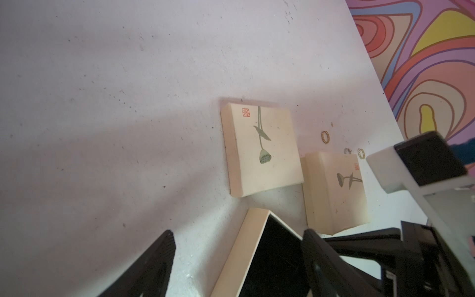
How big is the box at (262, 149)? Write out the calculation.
Physical span ≈ 8.4 cm
Edges: (257, 106), (267, 189)
Span in the image = √((267 - 257)² + (189 - 106)²) = 84 px
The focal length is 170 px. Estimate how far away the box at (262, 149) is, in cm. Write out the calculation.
Depth = focal length · physical span / span in the image = 170 · 8.4 / 84 = 17.0 cm
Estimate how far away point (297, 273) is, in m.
0.156
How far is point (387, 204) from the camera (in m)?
0.333
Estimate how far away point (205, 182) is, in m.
0.159
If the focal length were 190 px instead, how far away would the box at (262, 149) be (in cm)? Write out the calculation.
Depth = focal length · physical span / span in the image = 190 · 8.4 / 84 = 19.0 cm
